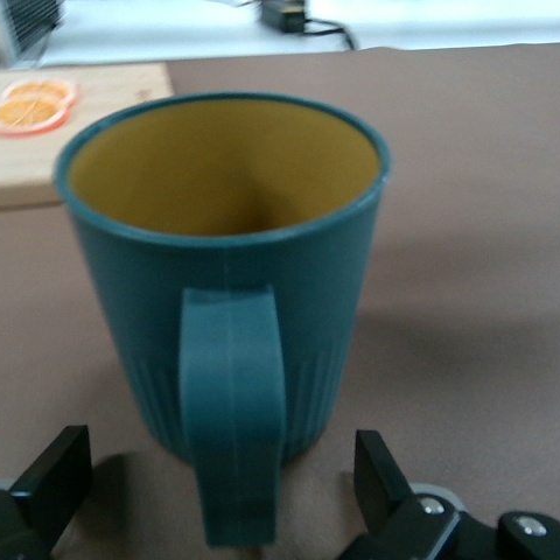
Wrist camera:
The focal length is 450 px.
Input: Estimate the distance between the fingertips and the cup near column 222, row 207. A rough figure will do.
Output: 9 centimeters.
